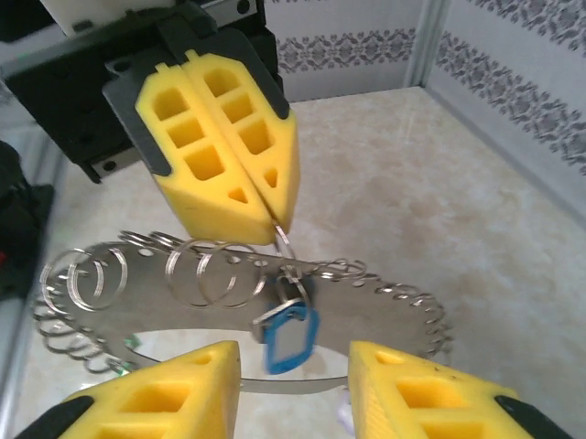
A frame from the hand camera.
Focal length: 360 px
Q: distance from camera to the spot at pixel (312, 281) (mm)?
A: Close to 127 millimeters.
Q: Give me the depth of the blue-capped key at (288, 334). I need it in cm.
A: The camera is 13.1 centimeters from the blue-capped key at (288, 334).
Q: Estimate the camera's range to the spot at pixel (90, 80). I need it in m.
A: Approximately 0.126 meters.
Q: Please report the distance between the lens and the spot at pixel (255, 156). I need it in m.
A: Roughly 0.114 meters.
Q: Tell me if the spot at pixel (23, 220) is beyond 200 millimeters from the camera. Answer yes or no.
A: yes
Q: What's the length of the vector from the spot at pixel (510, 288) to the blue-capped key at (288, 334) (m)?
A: Around 0.399 meters, point to point.
